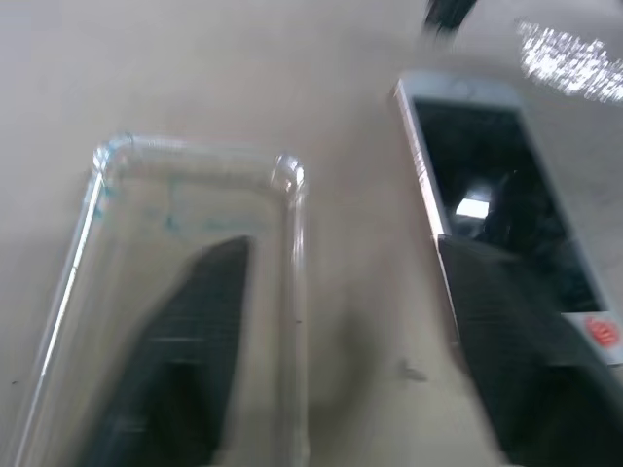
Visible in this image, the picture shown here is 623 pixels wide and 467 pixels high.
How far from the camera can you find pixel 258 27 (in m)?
0.165

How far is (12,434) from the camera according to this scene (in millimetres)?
84

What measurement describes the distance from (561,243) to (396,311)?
7.2 centimetres

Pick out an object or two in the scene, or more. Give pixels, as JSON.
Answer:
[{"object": "transparent shell", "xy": [206, 209]}]

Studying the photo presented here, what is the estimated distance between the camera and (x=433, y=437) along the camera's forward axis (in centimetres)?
10.1

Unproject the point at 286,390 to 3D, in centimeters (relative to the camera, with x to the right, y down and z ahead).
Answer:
(-0.7, 4.1, 10.1)

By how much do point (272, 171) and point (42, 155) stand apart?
71 millimetres

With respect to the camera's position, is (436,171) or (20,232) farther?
(436,171)

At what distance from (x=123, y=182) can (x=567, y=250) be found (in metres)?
0.154

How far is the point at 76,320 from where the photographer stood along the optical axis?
0.320 ft

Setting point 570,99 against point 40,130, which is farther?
point 570,99

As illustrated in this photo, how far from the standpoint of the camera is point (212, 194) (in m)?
0.123

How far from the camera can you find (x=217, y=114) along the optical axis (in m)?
0.138

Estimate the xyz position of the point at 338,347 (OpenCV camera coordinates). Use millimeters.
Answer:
(7, 32, 109)

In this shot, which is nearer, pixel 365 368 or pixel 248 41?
pixel 365 368

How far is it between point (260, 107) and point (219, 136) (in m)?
0.021

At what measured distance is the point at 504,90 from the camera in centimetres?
17.7

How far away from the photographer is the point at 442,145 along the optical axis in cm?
14.9
